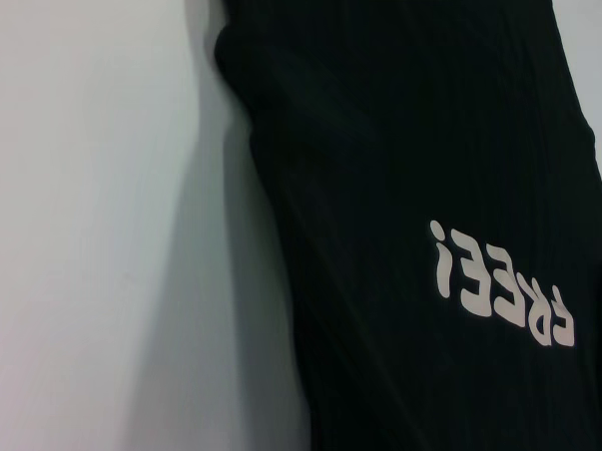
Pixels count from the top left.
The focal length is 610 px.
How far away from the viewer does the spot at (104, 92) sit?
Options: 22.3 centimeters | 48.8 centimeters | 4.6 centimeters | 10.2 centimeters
22.3 centimeters
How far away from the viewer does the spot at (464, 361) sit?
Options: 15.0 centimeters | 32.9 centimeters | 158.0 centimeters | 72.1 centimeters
32.9 centimeters
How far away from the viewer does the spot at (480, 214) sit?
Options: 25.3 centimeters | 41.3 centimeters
41.3 centimeters
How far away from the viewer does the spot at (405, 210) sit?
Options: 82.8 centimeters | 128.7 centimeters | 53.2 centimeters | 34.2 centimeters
34.2 centimeters
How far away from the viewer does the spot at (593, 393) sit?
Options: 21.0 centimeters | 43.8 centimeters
43.8 centimeters
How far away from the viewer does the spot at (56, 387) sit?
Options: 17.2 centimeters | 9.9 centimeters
17.2 centimeters
